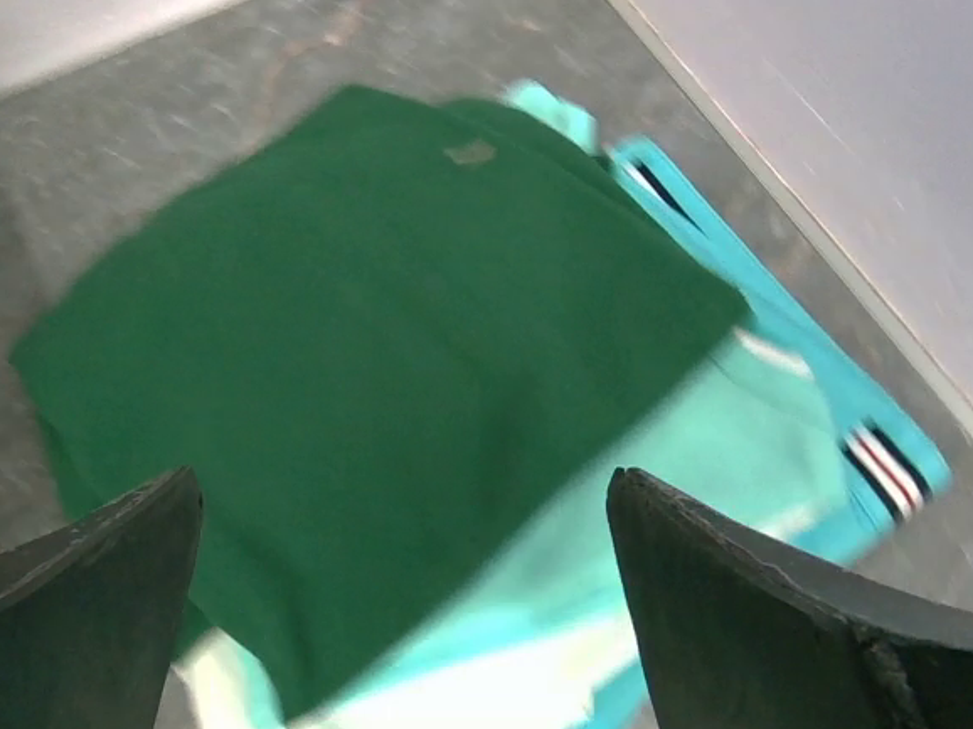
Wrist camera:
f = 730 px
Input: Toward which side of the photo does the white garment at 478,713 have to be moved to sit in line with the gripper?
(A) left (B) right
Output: (A)
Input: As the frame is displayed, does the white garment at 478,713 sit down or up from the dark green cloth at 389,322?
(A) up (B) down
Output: (B)
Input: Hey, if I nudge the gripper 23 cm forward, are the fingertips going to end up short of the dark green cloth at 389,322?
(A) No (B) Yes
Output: (A)
